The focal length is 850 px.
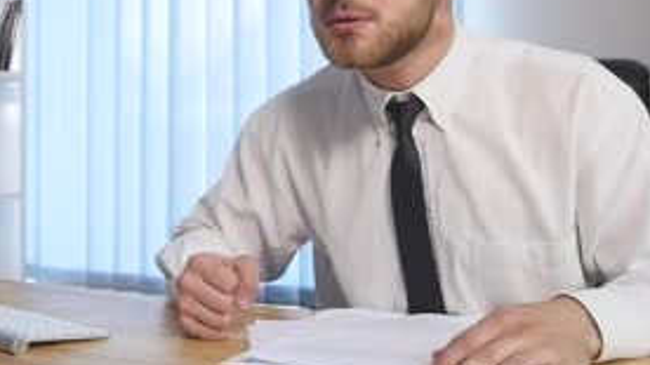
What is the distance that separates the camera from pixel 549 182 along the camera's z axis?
3.94 ft

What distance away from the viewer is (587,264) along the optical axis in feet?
3.95

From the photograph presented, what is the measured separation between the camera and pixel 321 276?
1.35 m

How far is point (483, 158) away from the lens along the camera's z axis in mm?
1218

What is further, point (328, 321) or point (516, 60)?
point (516, 60)

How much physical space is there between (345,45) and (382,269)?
0.32 m

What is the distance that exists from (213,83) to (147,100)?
0.94 feet

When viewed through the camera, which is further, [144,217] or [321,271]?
[144,217]

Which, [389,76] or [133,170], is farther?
[133,170]

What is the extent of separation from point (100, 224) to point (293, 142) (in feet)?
6.50

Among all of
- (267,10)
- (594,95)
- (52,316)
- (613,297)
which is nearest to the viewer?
(613,297)

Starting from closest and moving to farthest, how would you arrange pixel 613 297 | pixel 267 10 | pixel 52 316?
pixel 613 297 → pixel 52 316 → pixel 267 10

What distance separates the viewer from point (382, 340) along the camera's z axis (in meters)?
0.84

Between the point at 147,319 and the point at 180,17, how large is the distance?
6.83 feet

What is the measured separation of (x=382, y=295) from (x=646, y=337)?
1.51 ft

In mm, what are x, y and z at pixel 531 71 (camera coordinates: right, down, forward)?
(293, -160, 1244)

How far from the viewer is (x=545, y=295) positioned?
3.90 ft

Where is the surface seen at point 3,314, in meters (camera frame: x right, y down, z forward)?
(-0.36, 0.15, 0.94)

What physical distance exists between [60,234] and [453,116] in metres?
2.37

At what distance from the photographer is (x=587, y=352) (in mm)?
771

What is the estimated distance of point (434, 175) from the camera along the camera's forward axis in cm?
123

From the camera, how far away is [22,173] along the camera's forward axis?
286cm

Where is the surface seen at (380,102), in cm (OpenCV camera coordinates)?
(8, -12, 125)
